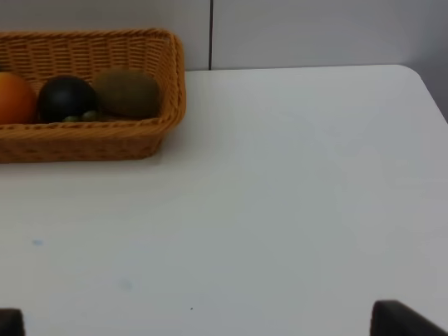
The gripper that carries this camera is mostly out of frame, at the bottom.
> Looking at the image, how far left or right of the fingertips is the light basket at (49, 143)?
13.8 cm left
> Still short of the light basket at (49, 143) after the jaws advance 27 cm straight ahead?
Yes
